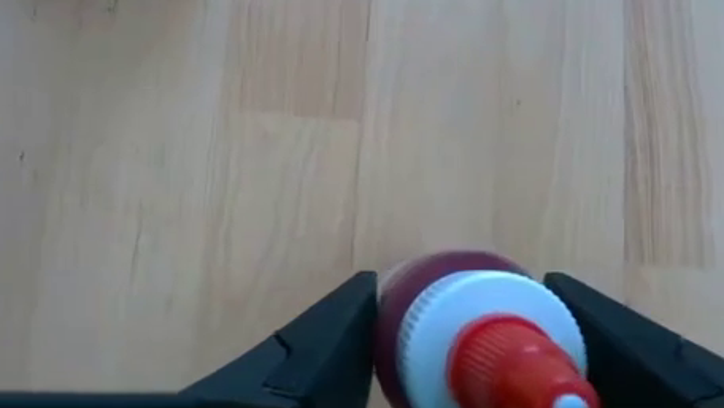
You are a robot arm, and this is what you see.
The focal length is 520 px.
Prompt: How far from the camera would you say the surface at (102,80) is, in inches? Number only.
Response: 6.8

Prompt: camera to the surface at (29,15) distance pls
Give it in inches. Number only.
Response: 6.9

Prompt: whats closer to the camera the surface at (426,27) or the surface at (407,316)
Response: surface at (407,316)

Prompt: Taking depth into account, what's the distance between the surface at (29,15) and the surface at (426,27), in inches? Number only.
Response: 5.1

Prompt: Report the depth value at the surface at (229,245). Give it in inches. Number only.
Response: 6.6

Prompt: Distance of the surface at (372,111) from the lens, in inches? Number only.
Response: 6.9

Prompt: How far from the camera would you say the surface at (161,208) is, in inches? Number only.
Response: 6.6

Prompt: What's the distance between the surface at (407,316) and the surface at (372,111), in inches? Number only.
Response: 4.1

